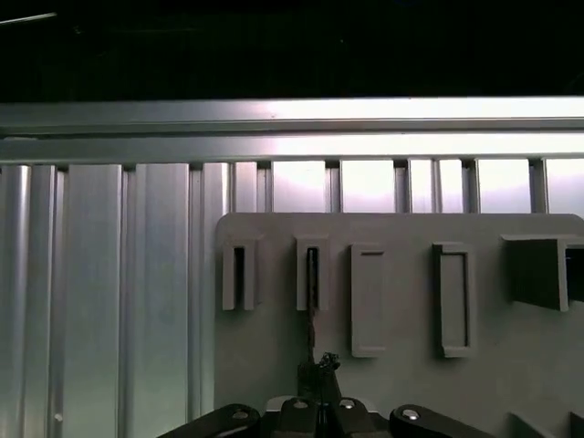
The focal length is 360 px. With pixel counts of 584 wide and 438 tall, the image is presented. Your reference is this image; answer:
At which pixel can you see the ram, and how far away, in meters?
(310, 306), 0.177 meters

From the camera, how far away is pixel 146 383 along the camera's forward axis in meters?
0.20

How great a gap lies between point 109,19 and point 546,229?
3.044ft

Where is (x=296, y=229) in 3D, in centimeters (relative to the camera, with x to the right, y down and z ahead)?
(0.3, 0.3, 20.0)

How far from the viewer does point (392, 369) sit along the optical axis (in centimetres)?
19.6

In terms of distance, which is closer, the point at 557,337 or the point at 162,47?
the point at 557,337

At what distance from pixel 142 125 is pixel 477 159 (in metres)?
0.20

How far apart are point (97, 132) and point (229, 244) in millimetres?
109

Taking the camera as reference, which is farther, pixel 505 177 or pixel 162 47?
pixel 162 47

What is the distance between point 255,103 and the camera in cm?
20.8

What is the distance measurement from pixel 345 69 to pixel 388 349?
73.4cm

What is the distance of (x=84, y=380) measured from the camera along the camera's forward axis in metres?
0.20

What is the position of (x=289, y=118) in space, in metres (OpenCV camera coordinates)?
(-0.001, -0.061, 0.208)

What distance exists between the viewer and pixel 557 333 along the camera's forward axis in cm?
19.7

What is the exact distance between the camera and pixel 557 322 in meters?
0.20

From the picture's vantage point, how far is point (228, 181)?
8.18 inches

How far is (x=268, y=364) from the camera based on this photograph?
0.646ft
